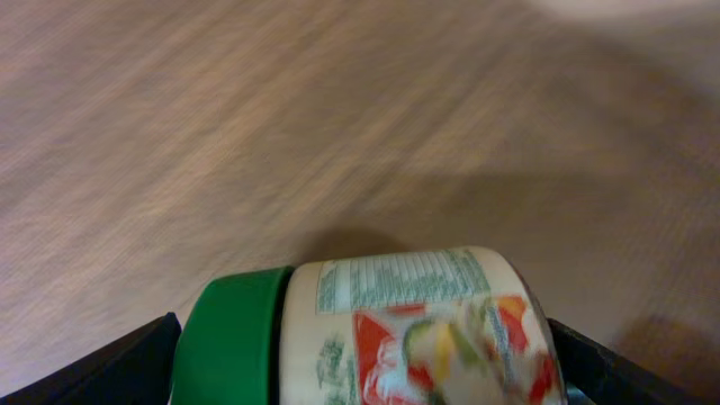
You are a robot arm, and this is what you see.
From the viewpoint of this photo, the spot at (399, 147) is 0.168 m away.
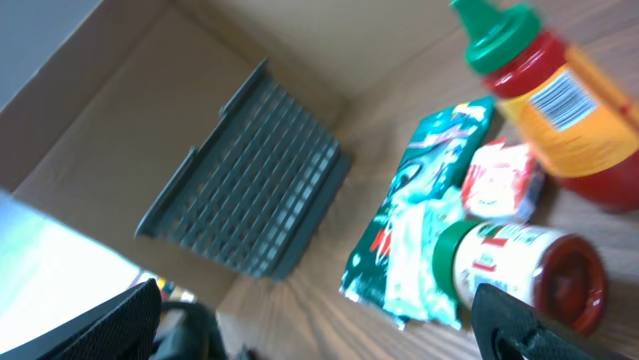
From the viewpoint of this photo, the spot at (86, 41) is 0.897 m away.
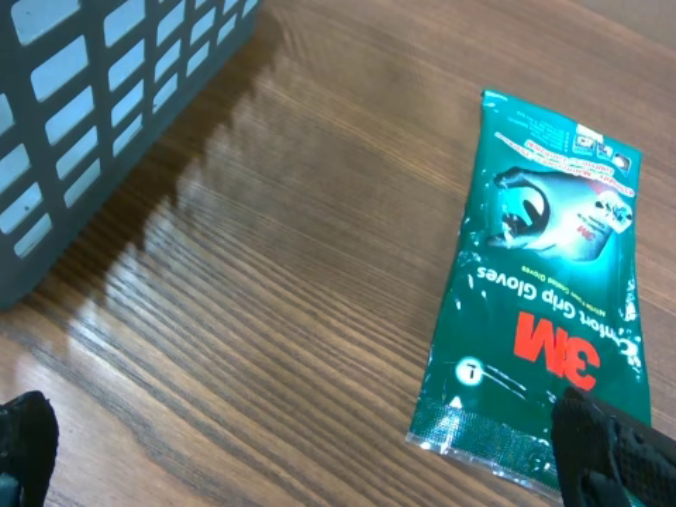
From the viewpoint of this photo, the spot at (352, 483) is 0.224 m away.
